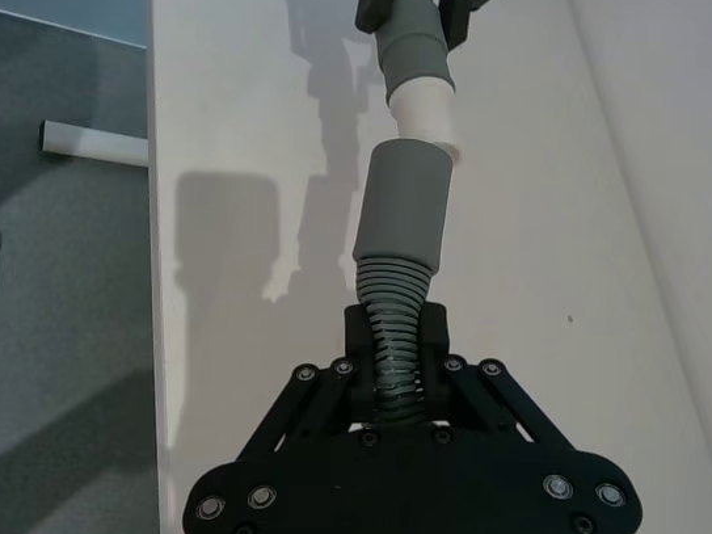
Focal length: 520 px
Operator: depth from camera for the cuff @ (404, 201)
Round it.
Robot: Somewhere near 17 centimeters.
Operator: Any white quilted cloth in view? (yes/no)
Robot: no
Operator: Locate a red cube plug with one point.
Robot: I can't answer that: there isn't a red cube plug in the photo.
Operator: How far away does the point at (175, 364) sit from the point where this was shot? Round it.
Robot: Somewhere near 26 centimeters.
